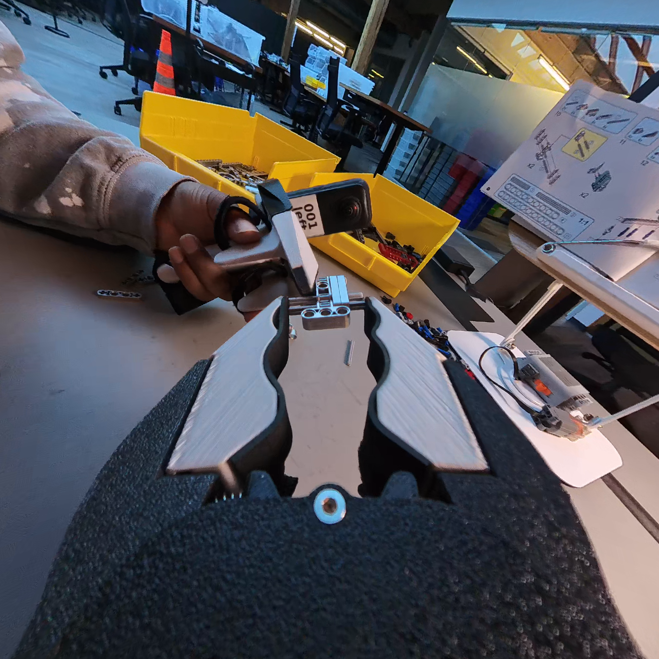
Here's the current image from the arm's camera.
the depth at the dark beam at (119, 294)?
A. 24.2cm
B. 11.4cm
A.
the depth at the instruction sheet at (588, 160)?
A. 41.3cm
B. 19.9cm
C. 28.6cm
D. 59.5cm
C.
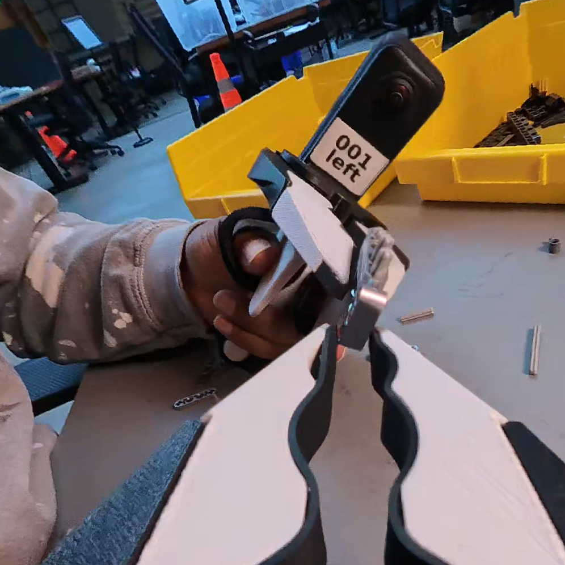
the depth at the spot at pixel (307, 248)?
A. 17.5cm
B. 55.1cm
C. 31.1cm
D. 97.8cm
A.
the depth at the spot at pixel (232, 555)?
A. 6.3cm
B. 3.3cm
A.
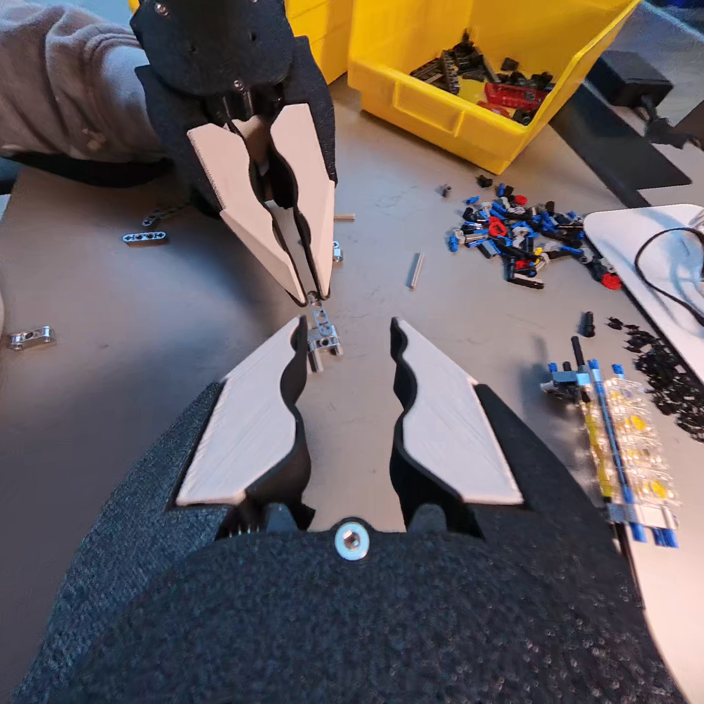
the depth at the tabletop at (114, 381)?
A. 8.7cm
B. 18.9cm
B.
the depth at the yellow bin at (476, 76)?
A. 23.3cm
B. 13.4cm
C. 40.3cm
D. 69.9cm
C.
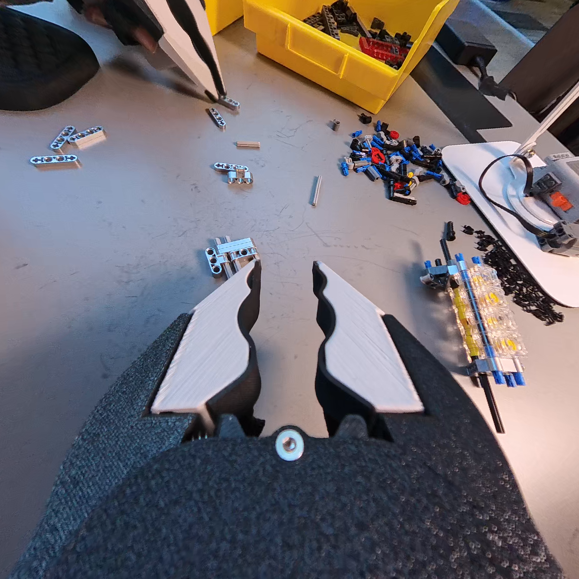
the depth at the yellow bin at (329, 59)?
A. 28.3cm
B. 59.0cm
A.
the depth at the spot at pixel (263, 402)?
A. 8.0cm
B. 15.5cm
B.
